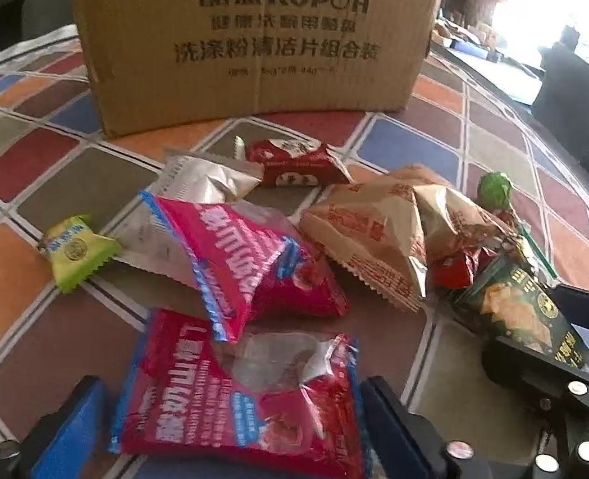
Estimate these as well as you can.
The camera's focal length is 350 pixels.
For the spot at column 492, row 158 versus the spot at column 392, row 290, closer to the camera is the spot at column 392, row 290.
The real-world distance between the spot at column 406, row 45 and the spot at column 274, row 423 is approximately 24 centimeters.
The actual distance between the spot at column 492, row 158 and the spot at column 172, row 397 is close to 28 centimeters.
